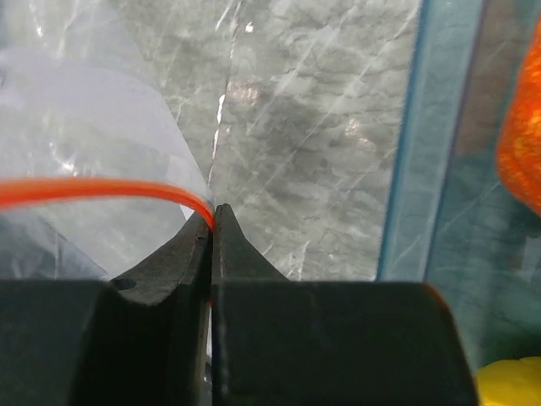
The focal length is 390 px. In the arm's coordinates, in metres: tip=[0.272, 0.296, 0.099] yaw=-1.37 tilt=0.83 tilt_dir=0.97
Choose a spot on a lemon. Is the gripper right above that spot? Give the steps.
Lemon: pixel (508, 381)
Spot straight below the gripper: (315, 158)
Offset right in the image ≈ 0.101 m
Offset up in the image ≈ -0.065 m
Image right, in the arm's axes = (cos(yaw), sin(yaw)) = (cos(-1.37), sin(-1.37)) = (0.199, -0.980)
Image up, in the arm's axes = (-sin(yaw), cos(yaw)) = (0.980, 0.199)
Move = offset right × image right + offset up × image up = 0.101 × (0.199, -0.980) + (-0.065) × (0.980, 0.199) = (-0.044, -0.112) m
Goal = tip + move = (0.272, 0.296) + (-0.044, -0.112) = (0.228, 0.184) m
Length of the move = √((-0.044)² + (-0.112)²) = 0.120 m
Lined up (within 0.02 m)? 0.120 ≥ 0.02, so no
